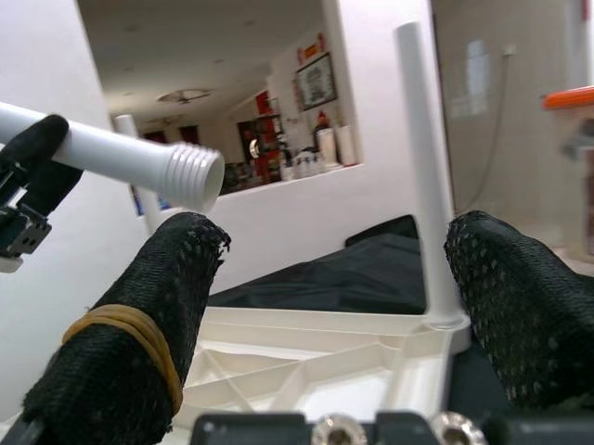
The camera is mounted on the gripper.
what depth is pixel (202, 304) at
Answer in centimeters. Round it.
9 cm.
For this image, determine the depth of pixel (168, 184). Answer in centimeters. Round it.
25 cm.
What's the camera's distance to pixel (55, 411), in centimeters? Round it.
6 cm.
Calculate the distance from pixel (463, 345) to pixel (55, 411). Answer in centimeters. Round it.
47 cm.
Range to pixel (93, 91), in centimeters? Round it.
77 cm.
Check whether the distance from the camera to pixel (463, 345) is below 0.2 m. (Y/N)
N.
